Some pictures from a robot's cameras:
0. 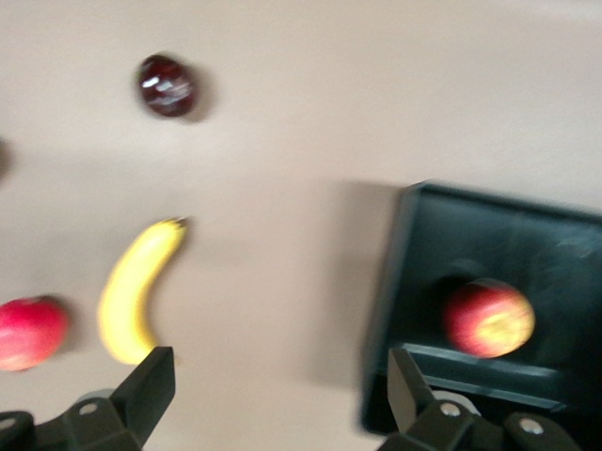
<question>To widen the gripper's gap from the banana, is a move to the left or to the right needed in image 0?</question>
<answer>Right.</answer>
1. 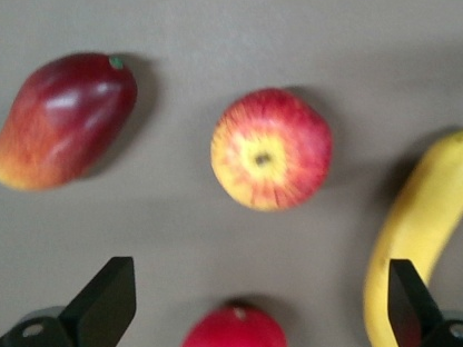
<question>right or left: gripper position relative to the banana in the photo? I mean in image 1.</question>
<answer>Left.</answer>
